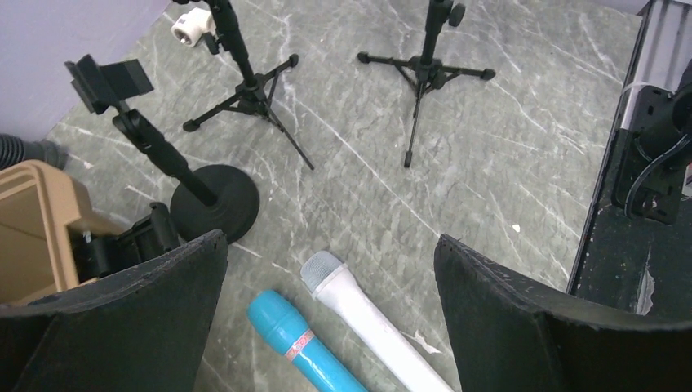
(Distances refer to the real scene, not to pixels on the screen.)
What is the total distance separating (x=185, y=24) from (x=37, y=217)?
0.354m

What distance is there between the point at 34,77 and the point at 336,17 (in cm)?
43.4

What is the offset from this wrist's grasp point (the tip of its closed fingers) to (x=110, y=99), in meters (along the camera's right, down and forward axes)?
(-0.153, -0.084, 0.087)

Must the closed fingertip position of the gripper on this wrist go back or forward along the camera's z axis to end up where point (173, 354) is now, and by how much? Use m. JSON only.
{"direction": "back", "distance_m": 0.047}

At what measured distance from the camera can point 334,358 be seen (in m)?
0.356

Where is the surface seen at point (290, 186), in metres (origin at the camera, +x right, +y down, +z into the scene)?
(-0.070, -0.015, 0.456)

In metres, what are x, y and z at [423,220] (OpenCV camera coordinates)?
(0.097, 0.027, 0.433)

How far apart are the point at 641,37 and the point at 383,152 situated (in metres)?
0.453

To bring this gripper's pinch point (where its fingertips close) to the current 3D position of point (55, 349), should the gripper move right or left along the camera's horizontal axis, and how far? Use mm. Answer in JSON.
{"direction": "left", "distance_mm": 44}

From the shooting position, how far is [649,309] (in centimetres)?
37.9

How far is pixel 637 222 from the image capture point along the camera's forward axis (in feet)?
1.377

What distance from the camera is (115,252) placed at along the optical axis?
0.927ft

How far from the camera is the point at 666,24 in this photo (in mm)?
540

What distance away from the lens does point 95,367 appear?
7.1cm

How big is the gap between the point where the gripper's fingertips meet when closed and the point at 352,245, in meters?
0.278

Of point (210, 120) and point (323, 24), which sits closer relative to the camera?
point (210, 120)

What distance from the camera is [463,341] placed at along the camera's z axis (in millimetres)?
112

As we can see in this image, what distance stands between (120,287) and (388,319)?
32.0 cm

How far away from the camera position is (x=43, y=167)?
277 mm

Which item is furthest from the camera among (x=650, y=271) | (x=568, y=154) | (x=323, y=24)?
(x=323, y=24)

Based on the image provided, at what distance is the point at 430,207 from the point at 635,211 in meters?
0.244

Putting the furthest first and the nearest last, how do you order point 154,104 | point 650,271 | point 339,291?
point 154,104 > point 650,271 > point 339,291

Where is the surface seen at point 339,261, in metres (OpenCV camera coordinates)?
(-0.006, 0.069, 0.384)

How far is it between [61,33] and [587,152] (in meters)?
0.725

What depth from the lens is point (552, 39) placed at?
0.538m

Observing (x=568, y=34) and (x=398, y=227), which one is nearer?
(x=398, y=227)

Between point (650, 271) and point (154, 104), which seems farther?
point (154, 104)
